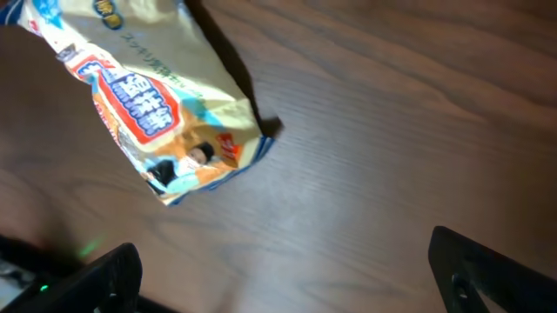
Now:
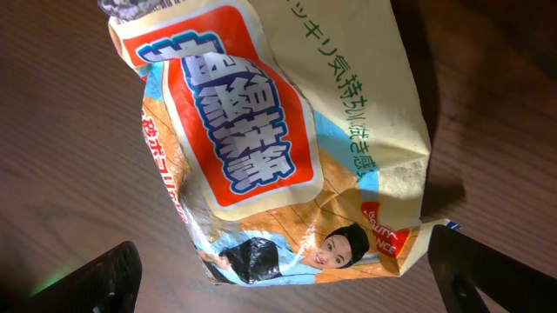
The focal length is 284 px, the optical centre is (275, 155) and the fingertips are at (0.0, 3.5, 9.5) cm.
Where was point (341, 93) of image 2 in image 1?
[160, 75]
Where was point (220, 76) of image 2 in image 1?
[119, 77]
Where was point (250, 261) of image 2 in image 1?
[162, 173]
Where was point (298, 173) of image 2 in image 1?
[175, 121]
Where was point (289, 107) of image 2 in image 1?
[159, 87]
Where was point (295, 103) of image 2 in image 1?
[161, 85]
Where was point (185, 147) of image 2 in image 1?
[114, 114]
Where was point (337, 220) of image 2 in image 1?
[194, 140]
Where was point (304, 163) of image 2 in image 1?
[176, 114]
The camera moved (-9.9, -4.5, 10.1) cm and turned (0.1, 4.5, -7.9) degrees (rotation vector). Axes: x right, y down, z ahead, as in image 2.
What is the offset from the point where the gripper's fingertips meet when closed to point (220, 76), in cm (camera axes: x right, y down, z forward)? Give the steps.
Match in image 1: (119, 77)
Lens distortion: small
Corrected for the turn = (119, 77) rotated by (-0.1, -4.5, 7.9) degrees = (102, 51)
Disparity in x = 102 - 220 = -118 px
Pixels from centre = 102 - 275 = -173 px
Depth = (focal length × move right - pixels from centre × move ahead) / disparity = (284 × (-9.9) - (-173) × 10.1) / (-118) = (-2811.6 - (-1747.3)) / (-118) = -1064.3 / (-118) = 9.0 cm
Right of the camera = (x - centre x) × depth / focal length = (220 - 275) × 9.0 / 284 = -1.7 cm
Down from the camera = (y - centre y) × depth / focal length = (76 - 155) × 9.0 / 284 = -2.5 cm
Offset = (right, down, depth) - fingertips = (-1.7, -2.5, 9.0) - (0.0, 3.5, 9.5) = (-1.7, -6.0, -0.5) cm
If I closed now, would that point be between the fingertips? no
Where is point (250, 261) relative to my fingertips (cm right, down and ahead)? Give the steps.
Match in image 1: (162, 173)
Lens distortion: small
Corrected for the turn = (162, 173) rotated by (-0.1, -4.5, 7.9) degrees = (134, 156)
Disparity in x = 134 - 250 = -116 px
Pixels from centre = 134 - 275 = -141 px
Depth = (focal length × move right - pixels from centre × move ahead) / disparity = (284 × (-9.9) - (-141) × 10.1) / (-116) = (-2811.6 - (-1424.1)) / (-116) = -1387.5 / (-116) = 12.0 cm
Right of the camera = (x - centre x) × depth / focal length = (250 - 275) × 12.0 / 284 = -1.1 cm
Down from the camera = (y - centre y) × depth / focal length = (261 - 155) × 12.0 / 284 = 4.5 cm
Offset = (right, down, depth) - fingertips = (-1.1, 4.5, 12.0) - (0.0, 3.5, 9.5) = (-1.1, 1.0, 2.5) cm
If I closed now, would that point be between the fingertips? no
